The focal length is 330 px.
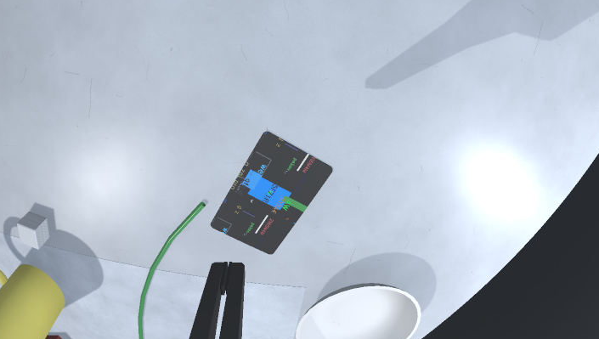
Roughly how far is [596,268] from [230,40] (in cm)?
247.0

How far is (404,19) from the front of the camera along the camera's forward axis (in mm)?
188

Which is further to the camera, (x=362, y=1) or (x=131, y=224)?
(x=131, y=224)

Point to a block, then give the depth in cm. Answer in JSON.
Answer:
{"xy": [33, 229], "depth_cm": 21.3}

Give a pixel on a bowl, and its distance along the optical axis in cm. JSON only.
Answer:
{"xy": [358, 324], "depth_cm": 29.0}

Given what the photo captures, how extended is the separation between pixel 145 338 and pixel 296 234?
21.2 centimetres

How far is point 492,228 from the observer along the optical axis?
260 millimetres

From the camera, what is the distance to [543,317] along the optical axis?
5.314ft

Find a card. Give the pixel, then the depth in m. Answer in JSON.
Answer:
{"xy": [270, 194], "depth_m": 0.231}

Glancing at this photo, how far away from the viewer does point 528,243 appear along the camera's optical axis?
1.32 meters

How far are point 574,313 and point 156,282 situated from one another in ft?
8.95

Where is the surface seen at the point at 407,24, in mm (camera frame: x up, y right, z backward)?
(91, 68, -189)

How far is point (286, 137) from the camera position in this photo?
216 mm

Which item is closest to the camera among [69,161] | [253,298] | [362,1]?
[362,1]

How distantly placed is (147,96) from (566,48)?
0.32 meters

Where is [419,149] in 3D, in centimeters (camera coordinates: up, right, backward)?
(1.4, 8.4, -22.5)

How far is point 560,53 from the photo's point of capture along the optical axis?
197 millimetres

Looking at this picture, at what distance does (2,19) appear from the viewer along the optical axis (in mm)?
162

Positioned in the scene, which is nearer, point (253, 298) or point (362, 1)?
point (362, 1)

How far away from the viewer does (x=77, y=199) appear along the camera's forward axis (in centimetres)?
22.6

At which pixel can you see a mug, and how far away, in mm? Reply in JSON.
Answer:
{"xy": [9, 318], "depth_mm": 194}
